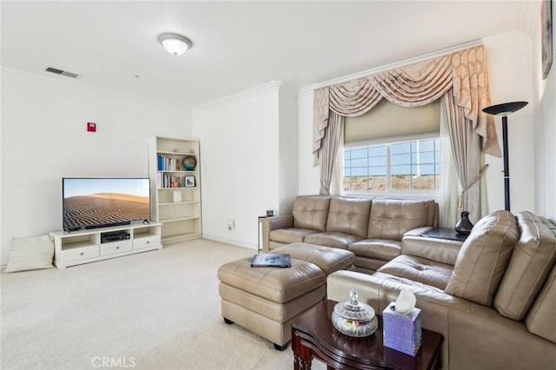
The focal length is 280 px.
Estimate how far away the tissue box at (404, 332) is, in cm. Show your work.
Endpoints: (394, 302), (394, 350)
True size ≈ 18.9 cm
Apparent size = 350 - 302 = 48 px
Distance = focal length × true size / apparent size = 280 × 18.9 / 48 = 110.2 cm
